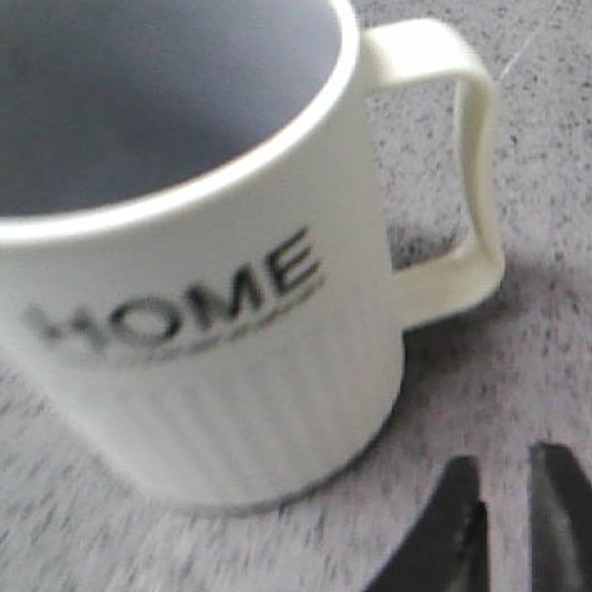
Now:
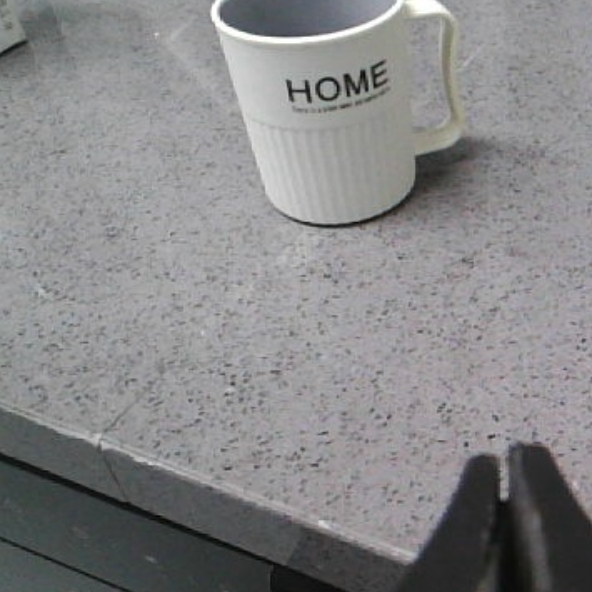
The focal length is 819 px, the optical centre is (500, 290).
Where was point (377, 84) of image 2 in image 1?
[289, 285]
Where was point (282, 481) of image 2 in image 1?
out of view
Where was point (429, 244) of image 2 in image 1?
hidden
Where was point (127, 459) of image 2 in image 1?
out of view
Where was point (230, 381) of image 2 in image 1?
out of view
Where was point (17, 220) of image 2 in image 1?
out of view
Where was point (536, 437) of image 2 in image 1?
out of view
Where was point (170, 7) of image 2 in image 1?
out of view
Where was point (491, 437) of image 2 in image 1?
out of view
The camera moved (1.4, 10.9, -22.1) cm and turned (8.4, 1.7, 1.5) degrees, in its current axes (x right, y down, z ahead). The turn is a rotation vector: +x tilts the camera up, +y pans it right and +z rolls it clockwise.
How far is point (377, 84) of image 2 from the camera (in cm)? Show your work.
In image 1: (289, 285)
Lens distortion: small
Corrected for the turn = (289, 285) rotated by (-8.4, -1.7, -1.5) degrees = (262, 412)
Disparity in y = 412 - 84 = 328 px
Pixels from centre = 412 - 290 = 122 px
Depth = (focal length × move down - pixels from centre × move ahead) / disparity = (819 × 10.9 - 122 × (-22.1)) / 328 = (8927.1 - (-2696.2)) / 328 = 11623.3 / 328 = 35.4 cm
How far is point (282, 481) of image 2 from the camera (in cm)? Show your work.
In image 1: out of view, so can't triangulate
Estimated depth ≈ 28.8 cm
